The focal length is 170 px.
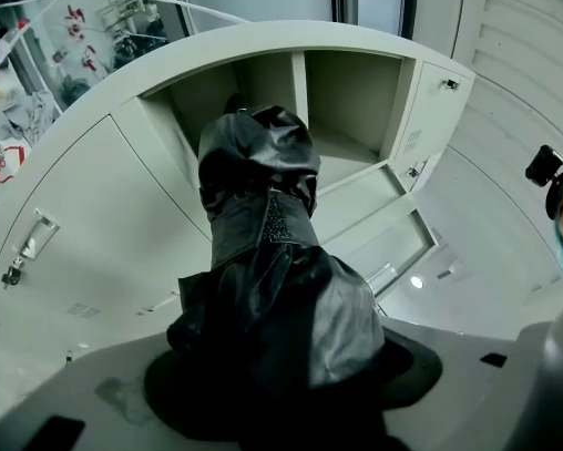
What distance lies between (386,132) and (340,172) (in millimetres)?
146

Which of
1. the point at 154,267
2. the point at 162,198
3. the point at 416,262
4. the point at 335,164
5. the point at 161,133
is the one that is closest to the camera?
the point at 161,133

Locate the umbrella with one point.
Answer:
[266,285]

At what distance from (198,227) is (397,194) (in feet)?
1.409

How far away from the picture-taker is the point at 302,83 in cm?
20.6

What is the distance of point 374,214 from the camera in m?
0.328

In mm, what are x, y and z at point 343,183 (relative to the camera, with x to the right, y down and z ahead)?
(131, -92, 342)

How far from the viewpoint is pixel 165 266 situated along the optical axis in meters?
0.263

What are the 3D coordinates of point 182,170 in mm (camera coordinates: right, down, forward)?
(-126, -71, 193)

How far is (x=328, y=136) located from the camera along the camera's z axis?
47.7 cm

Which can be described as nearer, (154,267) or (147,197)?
(147,197)

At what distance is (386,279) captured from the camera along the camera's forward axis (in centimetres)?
29.4

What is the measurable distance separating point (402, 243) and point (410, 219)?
0.229 feet

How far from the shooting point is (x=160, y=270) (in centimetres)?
26.2

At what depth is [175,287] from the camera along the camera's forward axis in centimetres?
31.6

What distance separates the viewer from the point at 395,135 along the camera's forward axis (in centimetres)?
31.1

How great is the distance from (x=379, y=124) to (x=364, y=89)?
94mm
